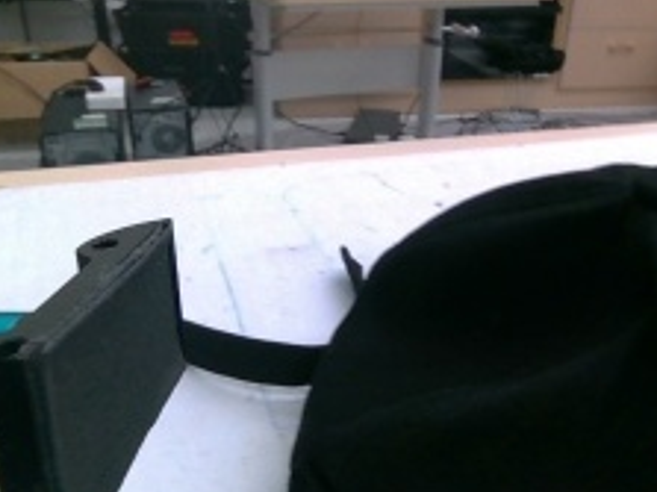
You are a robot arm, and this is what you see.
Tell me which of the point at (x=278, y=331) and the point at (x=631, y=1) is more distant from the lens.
When the point at (x=278, y=331) and the point at (x=631, y=1) are compared by camera distance, the farther is the point at (x=631, y=1).
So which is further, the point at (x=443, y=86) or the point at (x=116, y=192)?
Comparing the point at (x=116, y=192) and the point at (x=443, y=86), the more distant object is the point at (x=443, y=86).
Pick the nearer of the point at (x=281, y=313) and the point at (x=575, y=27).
Out of the point at (x=281, y=313) and the point at (x=575, y=27), closest to the camera is the point at (x=281, y=313).
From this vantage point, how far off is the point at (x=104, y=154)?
The point at (x=104, y=154) sits 1.4 m from the camera.
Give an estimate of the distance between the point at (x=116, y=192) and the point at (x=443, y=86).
The distance of the point at (x=116, y=192) from the point at (x=443, y=86) is about 2.6 m.
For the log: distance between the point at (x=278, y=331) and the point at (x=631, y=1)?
Taking depth into account, the point at (x=278, y=331) and the point at (x=631, y=1) are 3.1 m apart.
